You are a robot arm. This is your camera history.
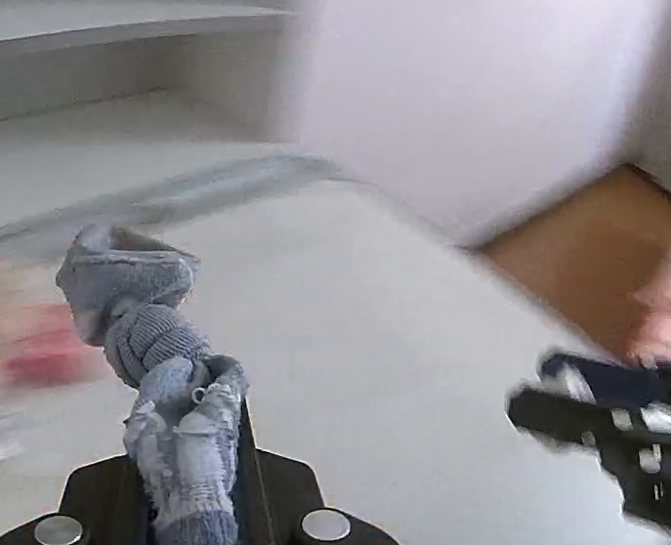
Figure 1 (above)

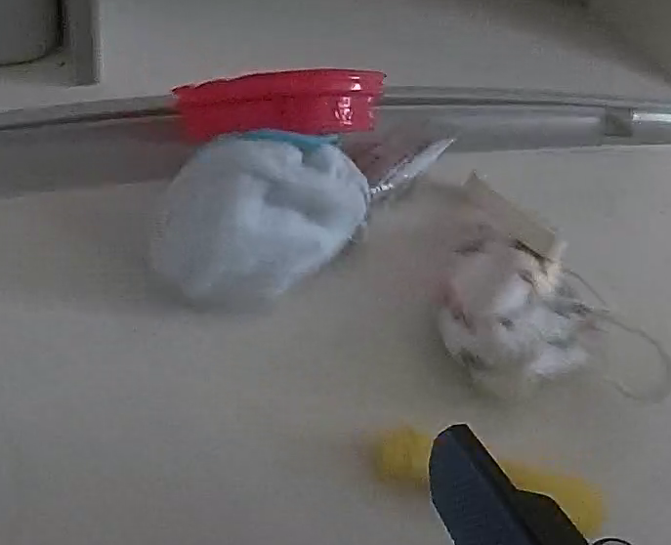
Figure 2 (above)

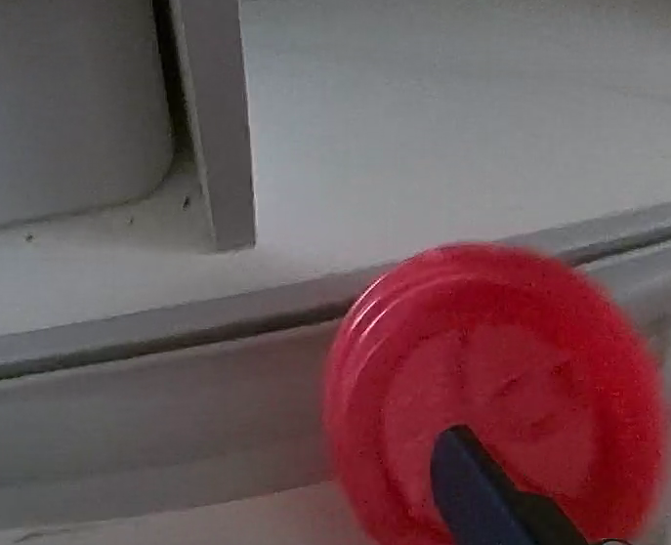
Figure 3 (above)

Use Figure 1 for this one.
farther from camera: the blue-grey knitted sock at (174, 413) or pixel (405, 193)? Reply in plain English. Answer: My answer is pixel (405, 193).
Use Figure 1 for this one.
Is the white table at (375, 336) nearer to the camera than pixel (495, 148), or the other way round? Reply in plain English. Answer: The white table at (375, 336), I think.
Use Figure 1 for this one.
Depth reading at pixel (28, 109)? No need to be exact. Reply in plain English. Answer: The depth is 47 cm.
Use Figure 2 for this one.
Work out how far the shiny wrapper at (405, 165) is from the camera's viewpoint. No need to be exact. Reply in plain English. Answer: It's 25 cm away.
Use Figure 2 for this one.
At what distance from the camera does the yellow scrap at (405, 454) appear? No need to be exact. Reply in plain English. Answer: 17 cm or so.
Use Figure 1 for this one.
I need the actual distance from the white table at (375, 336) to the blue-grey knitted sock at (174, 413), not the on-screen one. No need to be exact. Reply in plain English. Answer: I'd say 26 cm.
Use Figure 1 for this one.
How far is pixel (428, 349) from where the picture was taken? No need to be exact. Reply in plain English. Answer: Its depth is about 36 cm.
